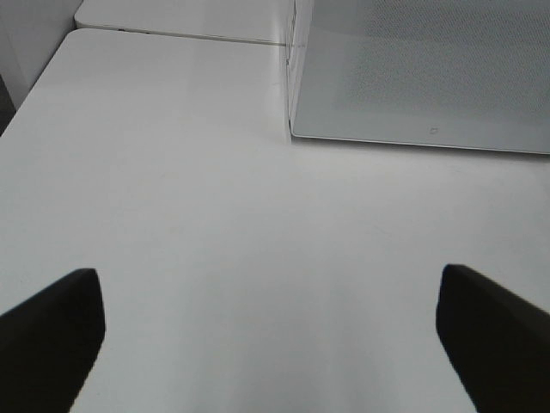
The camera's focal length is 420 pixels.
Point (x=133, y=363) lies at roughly 34.8 centimeters from the camera.
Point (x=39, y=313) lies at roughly 9.1 centimeters from the camera.
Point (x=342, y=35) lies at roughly 42.6 centimeters from the camera.
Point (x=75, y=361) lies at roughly 10.4 centimeters from the camera.
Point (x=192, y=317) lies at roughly 37.8 centimeters from the camera.
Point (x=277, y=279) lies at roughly 41.2 centimeters from the camera.
